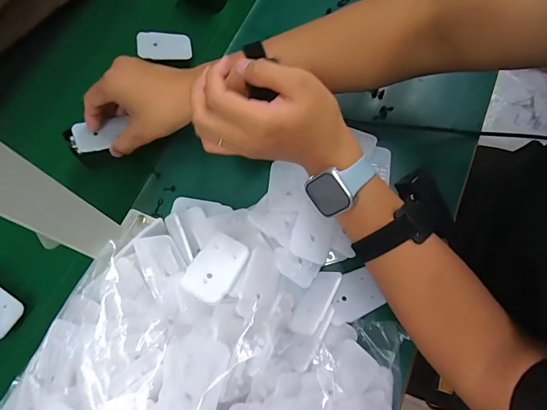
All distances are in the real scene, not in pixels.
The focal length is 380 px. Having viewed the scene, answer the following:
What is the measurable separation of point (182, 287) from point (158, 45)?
1.100ft

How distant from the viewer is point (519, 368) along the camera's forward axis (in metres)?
0.281

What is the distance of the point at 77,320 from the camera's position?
1.087 ft

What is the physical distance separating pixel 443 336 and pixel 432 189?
0.142m

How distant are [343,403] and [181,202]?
0.257 metres

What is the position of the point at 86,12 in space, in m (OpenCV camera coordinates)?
(-0.330, -0.338, 0.662)

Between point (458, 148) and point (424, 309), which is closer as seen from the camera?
point (424, 309)

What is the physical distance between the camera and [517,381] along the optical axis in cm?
27.8

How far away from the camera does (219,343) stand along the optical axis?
321 millimetres

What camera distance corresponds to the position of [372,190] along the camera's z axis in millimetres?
341

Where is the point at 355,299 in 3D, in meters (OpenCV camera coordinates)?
(0.084, 0.096, 0.382)

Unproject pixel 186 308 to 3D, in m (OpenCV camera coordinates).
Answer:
(-0.076, 0.091, 0.332)

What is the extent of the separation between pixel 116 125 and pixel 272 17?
0.270 m

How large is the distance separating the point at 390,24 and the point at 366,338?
0.973 feet

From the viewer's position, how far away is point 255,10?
0.532m

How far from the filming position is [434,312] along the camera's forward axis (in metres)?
0.318

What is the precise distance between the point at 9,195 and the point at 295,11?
1.484 feet

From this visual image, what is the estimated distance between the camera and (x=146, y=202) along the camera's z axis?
44.4cm

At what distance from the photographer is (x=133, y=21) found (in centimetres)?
69.2

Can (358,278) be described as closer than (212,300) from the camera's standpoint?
No

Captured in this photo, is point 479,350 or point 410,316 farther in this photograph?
point 410,316

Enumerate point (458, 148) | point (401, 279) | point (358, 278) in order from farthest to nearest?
point (458, 148) → point (358, 278) → point (401, 279)

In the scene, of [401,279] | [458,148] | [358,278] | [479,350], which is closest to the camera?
[479,350]
